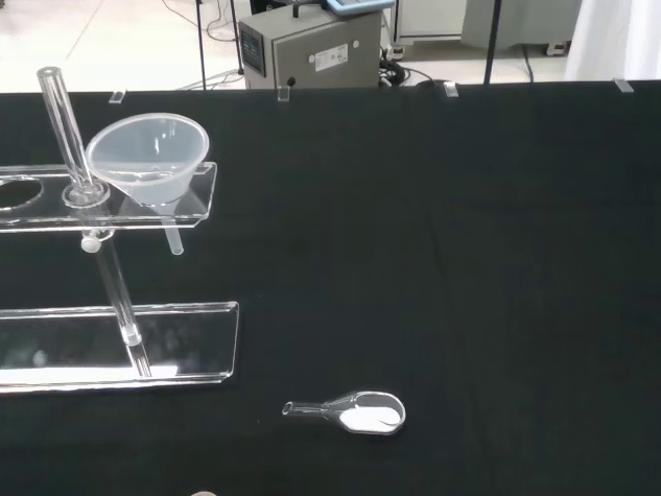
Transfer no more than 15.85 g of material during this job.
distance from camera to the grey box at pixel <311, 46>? about 180.8 cm
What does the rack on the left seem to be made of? clear plastic, like acrylic
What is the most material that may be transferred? 15.85 g
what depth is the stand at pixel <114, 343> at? about 63.0 cm
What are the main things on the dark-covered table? clear rack, plastic funnel, small glass vessel with white powder
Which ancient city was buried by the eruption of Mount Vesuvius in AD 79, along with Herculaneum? Pompeii
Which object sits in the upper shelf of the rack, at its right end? a funnel
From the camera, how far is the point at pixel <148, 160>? about 51.4 cm
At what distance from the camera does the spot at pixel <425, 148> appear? about 89.9 cm
